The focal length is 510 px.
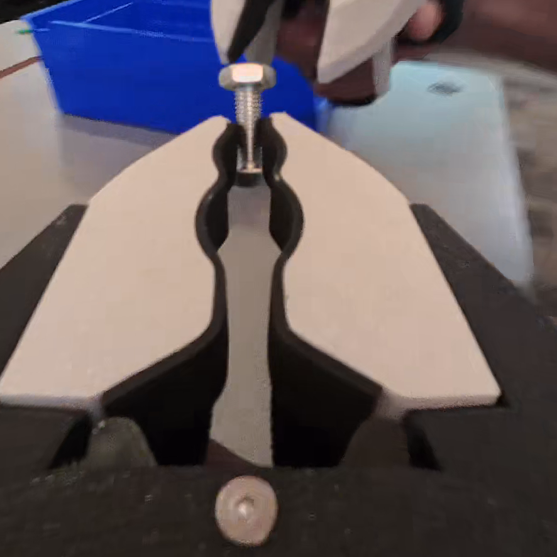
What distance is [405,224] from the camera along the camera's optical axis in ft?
0.300

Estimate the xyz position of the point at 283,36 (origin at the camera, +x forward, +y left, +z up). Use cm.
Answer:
(21.0, -0.3, 11.0)

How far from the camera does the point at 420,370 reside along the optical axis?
72mm

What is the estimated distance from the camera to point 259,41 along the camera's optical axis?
18.2 centimetres

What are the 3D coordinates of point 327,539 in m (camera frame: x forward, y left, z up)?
(0.055, -0.004, -0.023)

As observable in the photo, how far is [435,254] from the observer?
0.087 meters

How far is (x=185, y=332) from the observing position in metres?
0.074

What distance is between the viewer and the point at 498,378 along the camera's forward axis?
0.234ft

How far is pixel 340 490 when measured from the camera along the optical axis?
0.189ft

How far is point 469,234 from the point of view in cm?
37.8

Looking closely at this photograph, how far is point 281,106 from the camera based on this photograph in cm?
40.8

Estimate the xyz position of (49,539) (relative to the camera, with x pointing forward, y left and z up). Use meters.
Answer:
(0.053, 0.021, -0.023)
